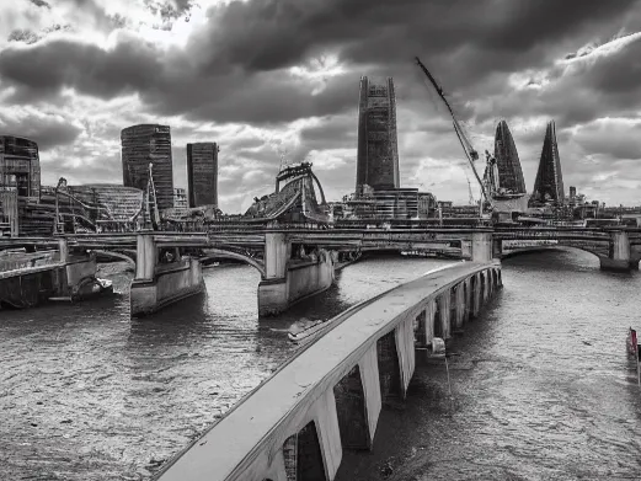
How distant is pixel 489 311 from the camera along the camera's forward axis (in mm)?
57320

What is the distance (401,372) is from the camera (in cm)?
2644

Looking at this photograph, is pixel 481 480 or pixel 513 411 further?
pixel 513 411

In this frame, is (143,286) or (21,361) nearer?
(21,361)

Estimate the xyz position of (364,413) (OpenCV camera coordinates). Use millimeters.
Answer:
(1643, 6514, 20120)

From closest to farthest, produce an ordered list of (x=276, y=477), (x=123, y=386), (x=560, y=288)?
1. (x=276, y=477)
2. (x=123, y=386)
3. (x=560, y=288)

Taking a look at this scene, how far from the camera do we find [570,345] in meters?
41.0

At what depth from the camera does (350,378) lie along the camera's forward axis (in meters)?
20.0

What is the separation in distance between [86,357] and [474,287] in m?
36.5

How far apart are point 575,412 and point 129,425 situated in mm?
20868

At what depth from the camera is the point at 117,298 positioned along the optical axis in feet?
236

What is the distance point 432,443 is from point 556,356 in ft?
63.3

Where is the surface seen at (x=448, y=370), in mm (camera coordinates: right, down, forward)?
(7722, 7957, 33108)

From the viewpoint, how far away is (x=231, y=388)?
98.9 feet

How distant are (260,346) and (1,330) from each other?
25291mm

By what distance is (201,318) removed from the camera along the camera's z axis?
5588cm

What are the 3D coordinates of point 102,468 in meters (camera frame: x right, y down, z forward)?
(-8.36, 8.76, 19.84)

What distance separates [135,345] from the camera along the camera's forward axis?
42423mm

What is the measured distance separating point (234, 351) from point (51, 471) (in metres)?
20.8

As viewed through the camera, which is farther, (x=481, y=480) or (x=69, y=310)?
(x=69, y=310)

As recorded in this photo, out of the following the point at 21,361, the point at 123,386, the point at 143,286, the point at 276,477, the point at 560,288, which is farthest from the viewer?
the point at 560,288

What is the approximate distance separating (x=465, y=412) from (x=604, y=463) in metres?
6.53

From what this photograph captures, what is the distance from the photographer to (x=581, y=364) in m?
35.1
